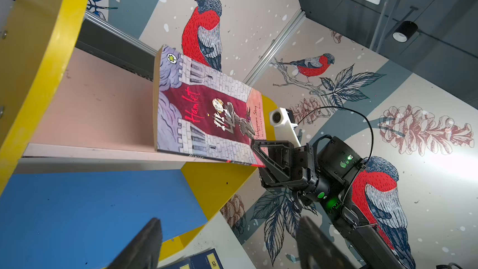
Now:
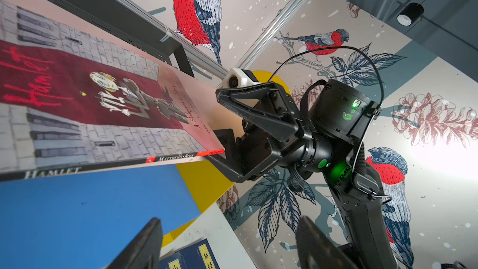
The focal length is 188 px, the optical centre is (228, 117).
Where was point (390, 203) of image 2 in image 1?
[385, 209]
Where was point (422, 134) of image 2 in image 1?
[408, 143]
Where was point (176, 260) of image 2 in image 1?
[186, 265]
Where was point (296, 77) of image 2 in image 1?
[291, 97]
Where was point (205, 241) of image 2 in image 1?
[213, 251]
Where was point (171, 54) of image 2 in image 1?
hidden
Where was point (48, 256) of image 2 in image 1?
[89, 242]
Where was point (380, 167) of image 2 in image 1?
[374, 175]
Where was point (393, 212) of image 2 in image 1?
[390, 219]
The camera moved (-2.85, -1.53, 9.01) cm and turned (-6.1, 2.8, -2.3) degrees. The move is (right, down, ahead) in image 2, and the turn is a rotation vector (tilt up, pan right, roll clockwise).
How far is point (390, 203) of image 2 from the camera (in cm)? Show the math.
Match in image 1: (385, 209)
Lens distortion: small, but non-square pixels can throw off triangulation
Depth ~ 62.8 cm
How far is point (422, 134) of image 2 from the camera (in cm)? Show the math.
Match in image 1: (408, 143)
Lens distortion: small
With the camera's turn undone = (408, 143) rotated by (6.1, -2.8, 2.3) degrees = (389, 129)
Shift in x = 389 - 422 = -33 px
Pixels from centre = 389 - 228 = 161 px
Depth = (focal length * move right - pixels from centre * move ahead) / shift = (188 * (-2.85) - 161 * 9.01) / (-33) = (-535.8 - 1450.61) / (-33) = -1986.41 / (-33) = 60.2 cm
